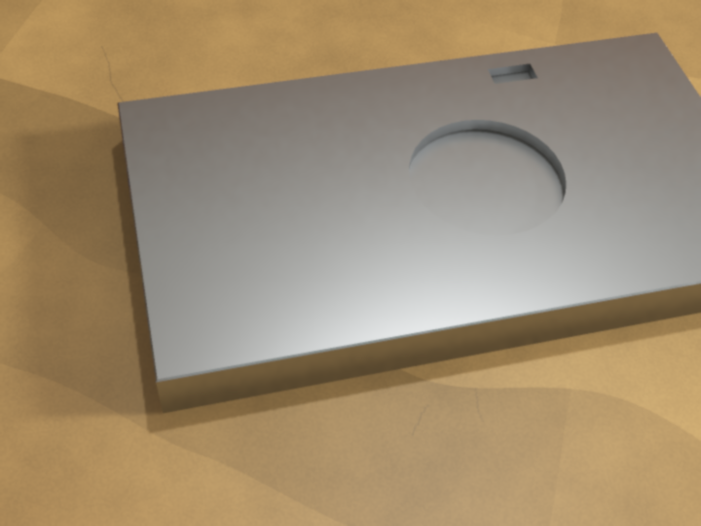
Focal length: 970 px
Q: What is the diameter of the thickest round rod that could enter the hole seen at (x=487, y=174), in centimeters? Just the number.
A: 5
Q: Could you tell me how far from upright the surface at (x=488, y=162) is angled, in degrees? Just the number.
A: 90
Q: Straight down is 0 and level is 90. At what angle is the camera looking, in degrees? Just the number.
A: 38
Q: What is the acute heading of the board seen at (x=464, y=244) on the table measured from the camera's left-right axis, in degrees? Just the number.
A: 14
